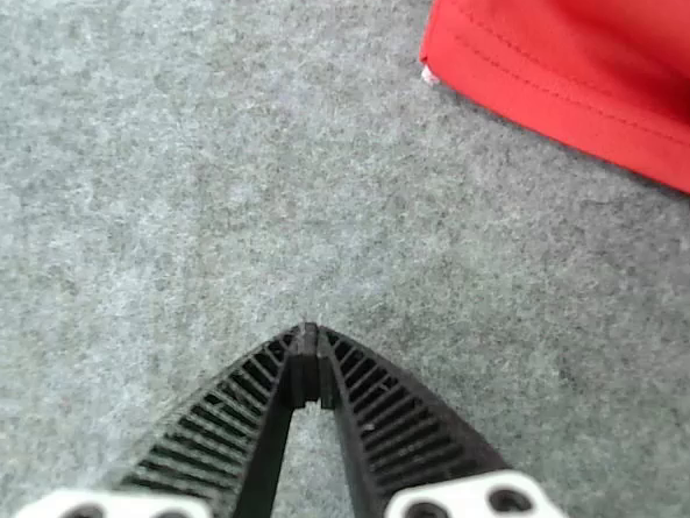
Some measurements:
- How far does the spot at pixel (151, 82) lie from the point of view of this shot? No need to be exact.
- Roughly 15 cm from the viewpoint.
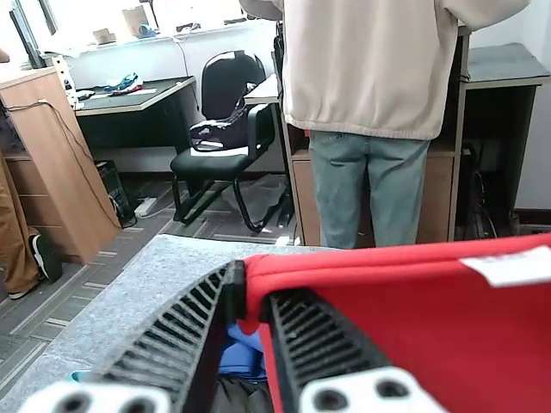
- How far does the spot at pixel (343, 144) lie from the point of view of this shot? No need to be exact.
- Roughly 105 cm from the viewpoint.
